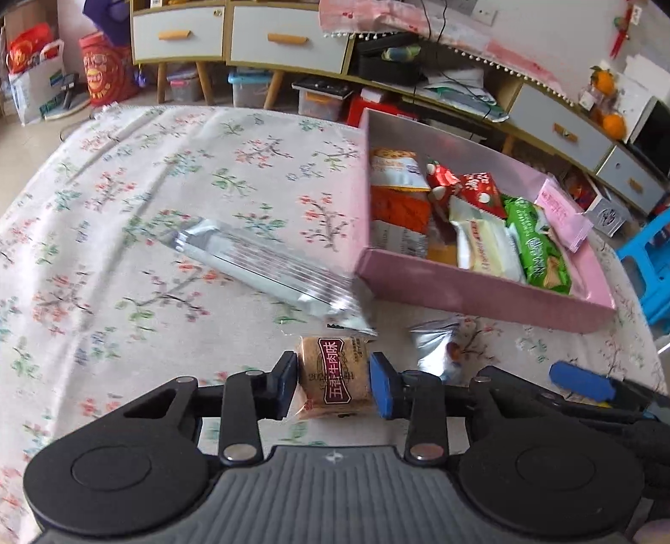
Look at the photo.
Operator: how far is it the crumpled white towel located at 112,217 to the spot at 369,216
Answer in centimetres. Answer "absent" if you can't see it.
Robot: absent
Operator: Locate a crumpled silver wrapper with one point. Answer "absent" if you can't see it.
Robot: 433,345
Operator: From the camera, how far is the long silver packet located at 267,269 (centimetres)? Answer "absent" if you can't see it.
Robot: 17.0 centimetres
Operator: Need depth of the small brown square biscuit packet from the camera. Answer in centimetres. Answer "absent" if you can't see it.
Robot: 13.3 centimetres
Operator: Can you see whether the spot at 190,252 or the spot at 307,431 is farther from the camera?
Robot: the spot at 190,252
